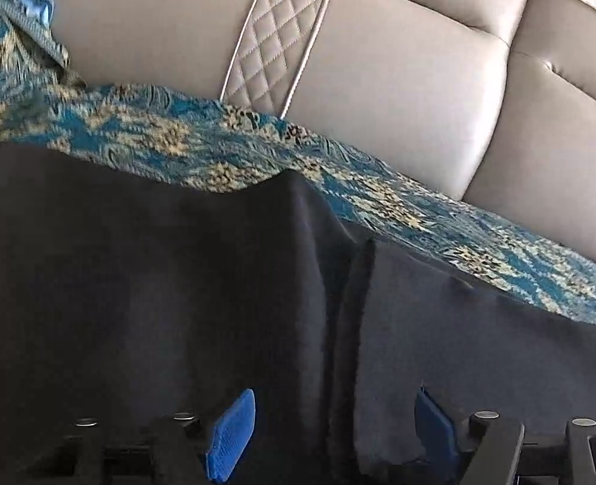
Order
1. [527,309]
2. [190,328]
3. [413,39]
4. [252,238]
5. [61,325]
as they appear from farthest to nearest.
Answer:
[413,39], [527,309], [252,238], [190,328], [61,325]

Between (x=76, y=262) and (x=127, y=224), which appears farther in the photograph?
(x=127, y=224)

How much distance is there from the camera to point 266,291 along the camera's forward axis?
24.8 centimetres

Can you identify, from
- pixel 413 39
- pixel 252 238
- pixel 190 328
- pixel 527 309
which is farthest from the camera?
pixel 413 39

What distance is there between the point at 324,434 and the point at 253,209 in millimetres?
154

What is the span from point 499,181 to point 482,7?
27.1 centimetres

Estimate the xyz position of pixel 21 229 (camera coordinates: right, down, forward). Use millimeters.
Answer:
(-160, -12, 221)

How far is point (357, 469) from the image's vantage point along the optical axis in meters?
0.189

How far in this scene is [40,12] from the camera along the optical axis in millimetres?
465

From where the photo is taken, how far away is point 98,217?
9.62 inches

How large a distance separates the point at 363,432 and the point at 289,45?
18.27 inches

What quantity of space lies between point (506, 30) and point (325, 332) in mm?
591

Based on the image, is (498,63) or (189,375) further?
(498,63)

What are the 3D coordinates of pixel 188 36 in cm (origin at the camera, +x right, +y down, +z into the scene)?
(-14.1, -26.0, 50.9)

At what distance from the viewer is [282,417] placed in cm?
19.9

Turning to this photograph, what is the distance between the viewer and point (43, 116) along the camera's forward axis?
0.376 metres

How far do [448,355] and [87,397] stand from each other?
20.7 centimetres

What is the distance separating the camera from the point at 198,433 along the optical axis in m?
0.094

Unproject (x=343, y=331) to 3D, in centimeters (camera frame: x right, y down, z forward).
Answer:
(2.5, 5.0, 24.8)

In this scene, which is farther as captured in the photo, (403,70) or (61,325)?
(403,70)

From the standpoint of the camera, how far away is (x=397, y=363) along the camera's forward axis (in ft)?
0.796

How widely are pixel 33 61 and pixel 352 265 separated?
1.617 feet

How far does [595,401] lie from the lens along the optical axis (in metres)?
0.270
